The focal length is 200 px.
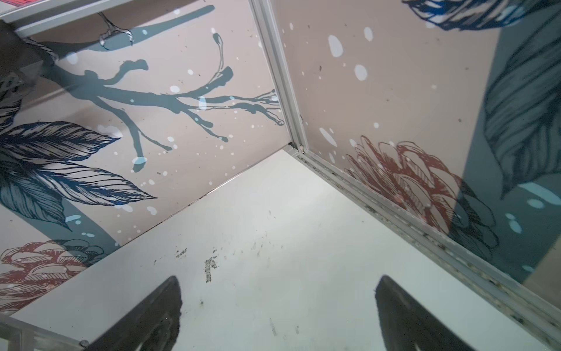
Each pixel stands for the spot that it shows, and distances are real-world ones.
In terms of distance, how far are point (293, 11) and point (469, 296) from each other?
0.476 meters

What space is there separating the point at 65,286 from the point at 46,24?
1.646 feet

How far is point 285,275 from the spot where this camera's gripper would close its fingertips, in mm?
237

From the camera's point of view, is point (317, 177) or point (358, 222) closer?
point (358, 222)

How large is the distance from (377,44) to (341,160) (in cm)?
26.8

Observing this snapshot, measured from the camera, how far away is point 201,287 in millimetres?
340

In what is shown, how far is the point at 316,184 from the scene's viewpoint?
436 mm

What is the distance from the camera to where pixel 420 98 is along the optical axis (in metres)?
0.244

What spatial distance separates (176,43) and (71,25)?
0.167m

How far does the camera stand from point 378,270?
272 millimetres

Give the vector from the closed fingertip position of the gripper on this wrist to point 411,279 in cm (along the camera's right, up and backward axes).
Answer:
(17.0, -7.8, -15.8)

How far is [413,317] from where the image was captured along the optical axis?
0.068 m

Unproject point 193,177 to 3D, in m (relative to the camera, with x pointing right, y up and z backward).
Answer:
(-0.241, -0.013, -0.554)

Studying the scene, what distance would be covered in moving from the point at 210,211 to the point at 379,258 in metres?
0.376

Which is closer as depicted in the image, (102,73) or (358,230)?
(358,230)

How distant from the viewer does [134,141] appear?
46.4cm

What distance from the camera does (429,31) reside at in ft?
0.660

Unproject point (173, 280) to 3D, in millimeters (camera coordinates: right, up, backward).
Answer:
(-48, -46, -89)

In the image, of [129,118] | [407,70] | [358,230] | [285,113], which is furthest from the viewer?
[285,113]

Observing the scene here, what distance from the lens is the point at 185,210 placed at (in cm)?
52.3

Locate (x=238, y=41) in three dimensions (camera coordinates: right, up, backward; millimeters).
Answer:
(-99, 293, -470)

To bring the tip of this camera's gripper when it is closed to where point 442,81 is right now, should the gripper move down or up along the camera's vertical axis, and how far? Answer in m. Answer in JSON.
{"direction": "up", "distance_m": 0.144}

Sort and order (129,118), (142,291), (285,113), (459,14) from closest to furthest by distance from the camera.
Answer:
(459,14) < (142,291) < (129,118) < (285,113)

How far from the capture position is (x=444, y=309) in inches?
8.73

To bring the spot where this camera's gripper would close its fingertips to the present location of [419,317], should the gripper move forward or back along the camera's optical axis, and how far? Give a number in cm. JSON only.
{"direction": "back", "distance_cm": 2.7}

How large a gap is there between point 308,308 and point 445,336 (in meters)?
0.241

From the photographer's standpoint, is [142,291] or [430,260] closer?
[430,260]
